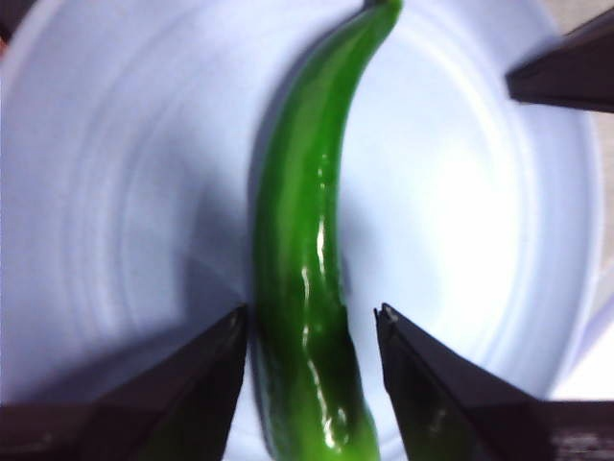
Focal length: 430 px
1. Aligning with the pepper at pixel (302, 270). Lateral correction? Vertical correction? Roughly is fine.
0 centimetres to the left; 2 centimetres up
